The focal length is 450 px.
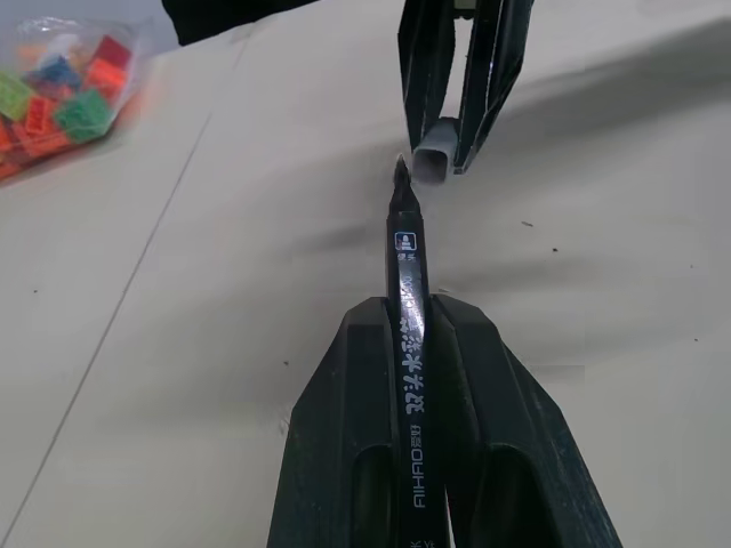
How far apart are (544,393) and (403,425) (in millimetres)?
23

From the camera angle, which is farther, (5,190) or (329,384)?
(5,190)

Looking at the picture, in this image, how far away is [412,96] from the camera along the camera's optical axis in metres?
0.130

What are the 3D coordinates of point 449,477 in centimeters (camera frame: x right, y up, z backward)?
(1.3, -3.1, -6.9)

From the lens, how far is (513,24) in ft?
0.407

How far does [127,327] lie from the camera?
226 mm

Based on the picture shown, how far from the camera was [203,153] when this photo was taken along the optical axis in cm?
33.5

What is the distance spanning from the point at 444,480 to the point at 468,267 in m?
0.124

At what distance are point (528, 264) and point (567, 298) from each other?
0.071 ft

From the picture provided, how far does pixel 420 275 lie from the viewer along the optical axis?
94 mm

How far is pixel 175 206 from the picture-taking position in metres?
0.295

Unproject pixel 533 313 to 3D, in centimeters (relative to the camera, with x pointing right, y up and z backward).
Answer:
(6.0, -1.4, -16.4)

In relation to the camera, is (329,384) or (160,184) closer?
(329,384)

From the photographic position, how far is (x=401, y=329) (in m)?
0.085

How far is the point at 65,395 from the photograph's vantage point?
0.206 m

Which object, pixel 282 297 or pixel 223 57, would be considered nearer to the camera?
pixel 282 297

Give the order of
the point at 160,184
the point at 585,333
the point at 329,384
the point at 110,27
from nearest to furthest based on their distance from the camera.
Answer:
1. the point at 329,384
2. the point at 585,333
3. the point at 160,184
4. the point at 110,27

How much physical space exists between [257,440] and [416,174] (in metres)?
0.107

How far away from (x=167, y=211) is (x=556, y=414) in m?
0.284

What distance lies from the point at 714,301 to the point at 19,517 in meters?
0.261

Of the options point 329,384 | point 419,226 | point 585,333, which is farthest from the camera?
point 585,333

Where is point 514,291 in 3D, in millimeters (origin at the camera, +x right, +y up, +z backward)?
(56, -6, -172)

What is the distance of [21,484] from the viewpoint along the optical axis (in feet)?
0.590
